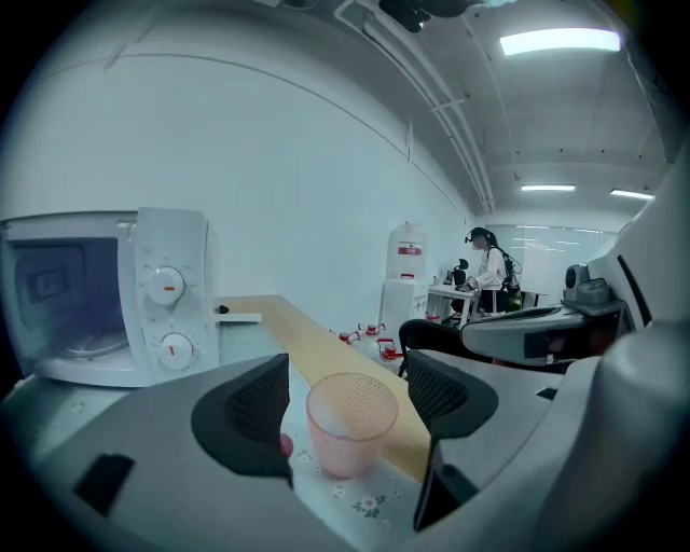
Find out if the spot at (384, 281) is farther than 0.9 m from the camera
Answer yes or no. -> Yes
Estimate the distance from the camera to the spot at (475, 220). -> 4.19 m
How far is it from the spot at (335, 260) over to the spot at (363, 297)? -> 0.40 m
